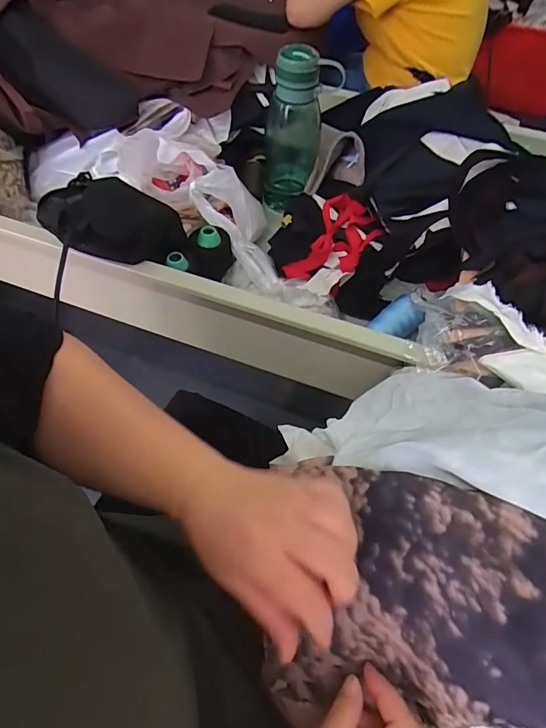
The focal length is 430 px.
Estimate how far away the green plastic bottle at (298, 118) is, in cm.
73.0
